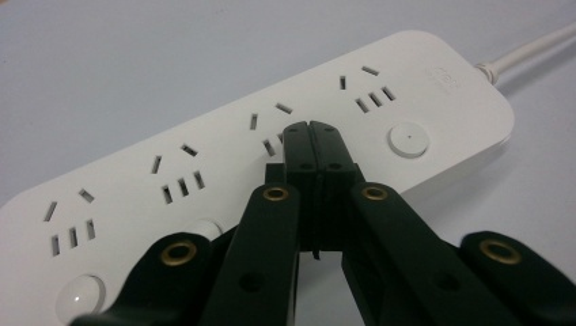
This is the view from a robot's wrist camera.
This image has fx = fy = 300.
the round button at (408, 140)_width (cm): 1.5
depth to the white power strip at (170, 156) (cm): 11.9
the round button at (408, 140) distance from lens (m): 0.112
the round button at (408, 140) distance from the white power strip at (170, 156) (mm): 94
